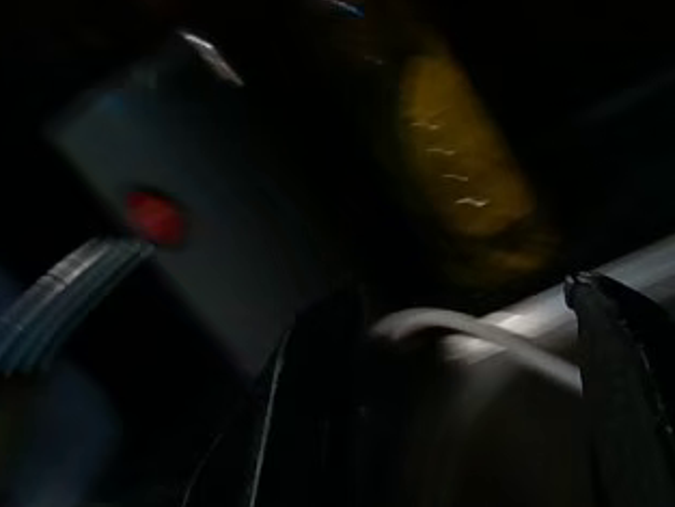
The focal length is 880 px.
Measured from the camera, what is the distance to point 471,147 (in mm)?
545

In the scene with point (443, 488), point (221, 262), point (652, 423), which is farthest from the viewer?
point (221, 262)

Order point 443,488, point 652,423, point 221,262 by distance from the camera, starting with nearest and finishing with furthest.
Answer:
point 652,423 → point 443,488 → point 221,262

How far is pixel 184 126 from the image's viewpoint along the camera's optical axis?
528mm

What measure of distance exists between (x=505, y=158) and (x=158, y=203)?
8.64 inches

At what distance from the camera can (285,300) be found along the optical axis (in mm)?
557

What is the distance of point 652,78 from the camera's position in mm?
547

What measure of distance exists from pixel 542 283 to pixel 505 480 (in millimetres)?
122

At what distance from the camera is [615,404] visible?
87mm

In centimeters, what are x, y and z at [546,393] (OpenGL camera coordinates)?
(12.5, -8.2, -51.1)

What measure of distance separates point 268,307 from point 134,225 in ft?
0.33

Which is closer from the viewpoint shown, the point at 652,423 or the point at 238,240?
the point at 652,423

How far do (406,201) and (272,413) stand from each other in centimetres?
50.7

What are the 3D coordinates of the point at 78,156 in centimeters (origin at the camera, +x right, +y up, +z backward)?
(-16.5, 6.4, -56.2)

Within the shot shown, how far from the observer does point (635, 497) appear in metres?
0.08

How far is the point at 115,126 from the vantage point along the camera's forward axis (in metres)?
0.53

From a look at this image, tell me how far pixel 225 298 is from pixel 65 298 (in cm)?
36.8

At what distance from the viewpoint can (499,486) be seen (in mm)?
491

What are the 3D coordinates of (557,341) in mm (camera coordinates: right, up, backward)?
(134, -53, -518)

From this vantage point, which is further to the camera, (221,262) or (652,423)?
(221,262)

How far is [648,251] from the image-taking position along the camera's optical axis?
50.0 cm

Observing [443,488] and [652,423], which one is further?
[443,488]

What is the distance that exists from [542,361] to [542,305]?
3.9 centimetres
